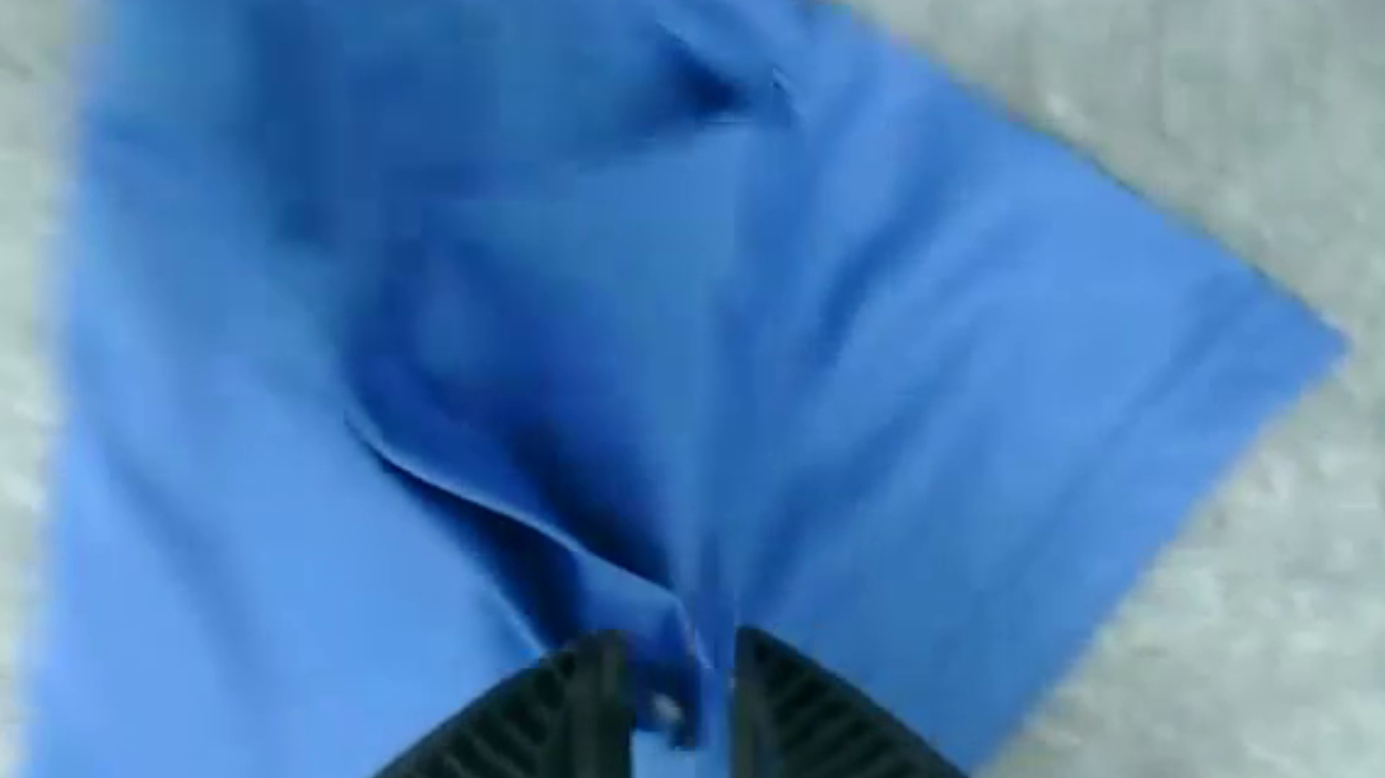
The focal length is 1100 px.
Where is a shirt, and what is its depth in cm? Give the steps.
Position in the image: (939, 376)
Endpoints: (55, 449), (1143, 564)
Size in the image = sqrt((1143 - 55)^2 + (564 - 449)^2) = 1094 px
Actual size ≈ 20.1 cm
Depth = focal length * actual size / size in the image = 1100 * 20.1 / 1094 = 20.2 cm
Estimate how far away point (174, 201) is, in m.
0.193
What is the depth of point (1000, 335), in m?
0.187
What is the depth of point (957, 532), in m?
0.196
